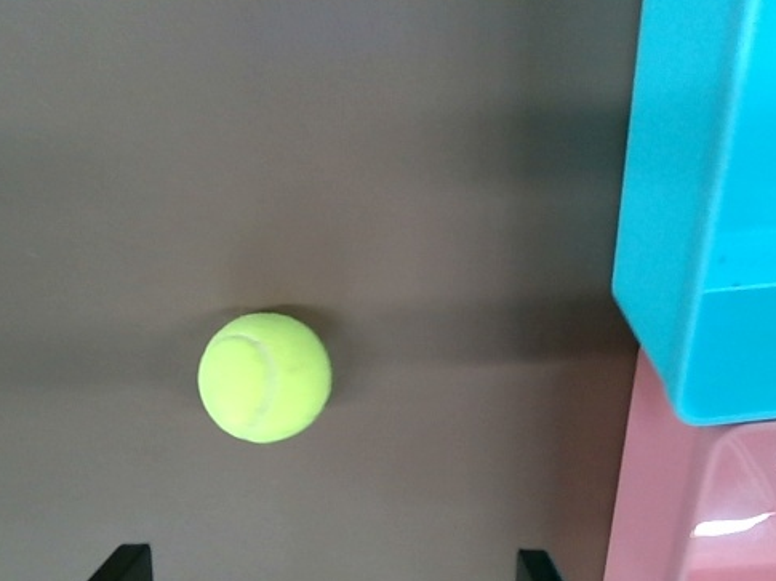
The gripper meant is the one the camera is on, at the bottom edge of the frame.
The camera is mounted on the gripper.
> How much more must the gripper move forward for its fingers to be level with the pink bin at pixel 759,559? Use metres. Answer in a sentence.
Counting only the direction the gripper points, the pink bin at pixel 759,559 is ahead of the jaw tips by 0.278 metres.
> would 0.41 metres of forward travel leave the gripper short of the blue bin at pixel 744,191
Yes or no?
No.
> Tell me the sideways offset of the pink bin at pixel 759,559 relative to the end effector. Use metres. Answer in a sentence.
The left-right offset of the pink bin at pixel 759,559 with respect to the end effector is 0.297 metres to the right.
> How far left/right must the TCP travel to sit in line with the ball at pixel 266,376? Use metres. Answer in a sentence.
The left-right offset of the ball at pixel 266,376 with respect to the end effector is 0.043 metres to the left.
> Where does the blue bin at pixel 744,191 sit laterally compared with the fingertips? Use metres. Answer in a sentence.
For the fingers to line up with the blue bin at pixel 744,191, the hand should shift 0.207 metres to the right.
> Along the line the hand is pointing, how far ahead of the fingertips does the ball at pixel 266,376 lie? Use metres. Answer in a sentence.
Counting only the direction the gripper points, the ball at pixel 266,376 is ahead of the jaw tips by 0.143 metres.
